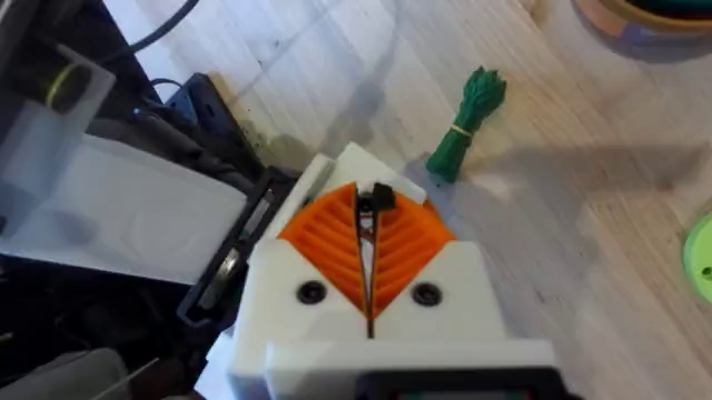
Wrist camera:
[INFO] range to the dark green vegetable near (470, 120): 353 mm
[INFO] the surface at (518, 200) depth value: 365 mm
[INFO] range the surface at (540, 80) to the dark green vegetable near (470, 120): 73 mm
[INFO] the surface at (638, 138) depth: 334 mm
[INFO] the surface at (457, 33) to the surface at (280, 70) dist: 189 mm
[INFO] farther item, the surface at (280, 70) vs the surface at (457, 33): the surface at (280, 70)
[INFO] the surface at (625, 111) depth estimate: 337 mm
